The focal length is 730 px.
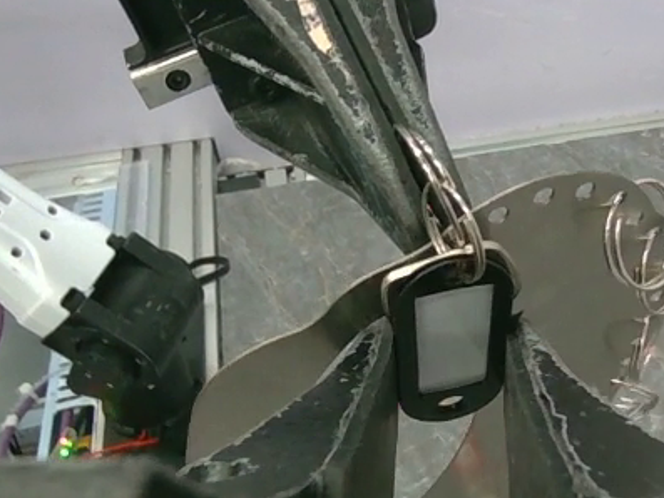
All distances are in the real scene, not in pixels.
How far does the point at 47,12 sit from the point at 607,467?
69.8 centimetres

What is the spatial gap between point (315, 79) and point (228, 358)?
1.593ft

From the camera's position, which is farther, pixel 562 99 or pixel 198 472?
pixel 562 99

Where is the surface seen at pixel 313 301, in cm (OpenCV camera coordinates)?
(-1.3, 4.5, 62.8)

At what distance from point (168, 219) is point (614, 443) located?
0.660m

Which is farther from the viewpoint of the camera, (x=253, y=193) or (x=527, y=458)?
(x=253, y=193)

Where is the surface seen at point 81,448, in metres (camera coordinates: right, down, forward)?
(-0.175, 0.143, 0.552)

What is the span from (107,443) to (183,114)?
0.351m

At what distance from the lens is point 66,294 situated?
0.445 m

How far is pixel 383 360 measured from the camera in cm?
11.7

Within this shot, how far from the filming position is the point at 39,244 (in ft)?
1.472

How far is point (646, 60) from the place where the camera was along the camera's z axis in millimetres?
772

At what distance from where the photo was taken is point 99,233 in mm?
470

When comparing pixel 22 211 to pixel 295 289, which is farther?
pixel 295 289

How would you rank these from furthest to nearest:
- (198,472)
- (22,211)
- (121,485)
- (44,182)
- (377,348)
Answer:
(44,182) → (22,211) → (377,348) → (198,472) → (121,485)

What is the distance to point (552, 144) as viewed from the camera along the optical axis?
0.732 meters

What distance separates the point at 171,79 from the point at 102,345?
0.298 m

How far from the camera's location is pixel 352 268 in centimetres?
64.5

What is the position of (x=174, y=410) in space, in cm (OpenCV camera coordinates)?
(-10.8, 11.5, 53.9)

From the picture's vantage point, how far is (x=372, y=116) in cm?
12.9

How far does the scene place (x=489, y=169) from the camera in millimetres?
715

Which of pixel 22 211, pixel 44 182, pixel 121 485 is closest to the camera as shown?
pixel 121 485

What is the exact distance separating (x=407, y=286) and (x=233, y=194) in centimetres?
61.4
